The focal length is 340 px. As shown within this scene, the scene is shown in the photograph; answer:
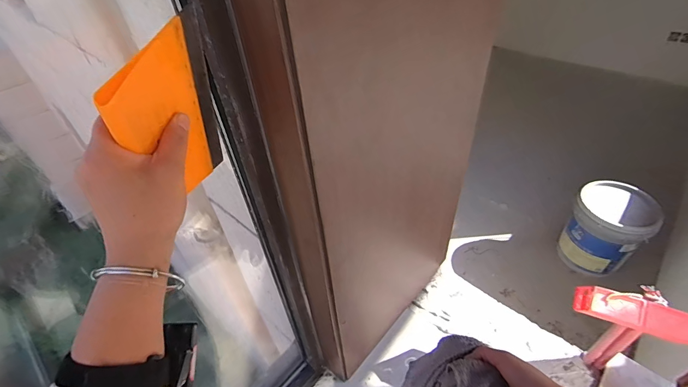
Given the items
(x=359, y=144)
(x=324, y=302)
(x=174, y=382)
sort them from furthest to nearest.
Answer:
(x=324, y=302), (x=359, y=144), (x=174, y=382)

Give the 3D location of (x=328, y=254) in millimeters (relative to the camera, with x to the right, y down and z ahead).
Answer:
(-23, 88, 496)

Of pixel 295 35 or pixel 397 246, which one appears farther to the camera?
pixel 397 246

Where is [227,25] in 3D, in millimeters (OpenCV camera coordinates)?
(-110, -158, 323)

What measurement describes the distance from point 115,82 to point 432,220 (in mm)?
691

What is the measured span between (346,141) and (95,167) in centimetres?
25.5

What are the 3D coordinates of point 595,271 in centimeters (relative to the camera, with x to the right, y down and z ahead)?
(115.2, 35.6, 156.8)

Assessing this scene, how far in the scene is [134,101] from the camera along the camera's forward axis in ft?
0.802

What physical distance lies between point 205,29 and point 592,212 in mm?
1633

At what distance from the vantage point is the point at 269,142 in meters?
0.403

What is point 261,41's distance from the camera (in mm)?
315

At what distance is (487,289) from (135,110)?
168.2 cm

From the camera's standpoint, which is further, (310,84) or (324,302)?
(324,302)

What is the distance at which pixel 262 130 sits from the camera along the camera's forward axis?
395mm

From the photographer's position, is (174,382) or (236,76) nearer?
(174,382)

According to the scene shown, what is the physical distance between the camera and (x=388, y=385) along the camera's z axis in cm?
80.8

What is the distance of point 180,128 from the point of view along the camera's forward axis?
0.292 meters

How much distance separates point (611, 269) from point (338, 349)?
1.487 metres

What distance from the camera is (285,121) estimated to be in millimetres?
358

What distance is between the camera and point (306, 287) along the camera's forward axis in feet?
2.000

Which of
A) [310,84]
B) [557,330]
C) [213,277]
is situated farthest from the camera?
[557,330]

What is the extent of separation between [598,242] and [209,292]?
154.8 centimetres

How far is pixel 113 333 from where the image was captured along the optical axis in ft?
0.765
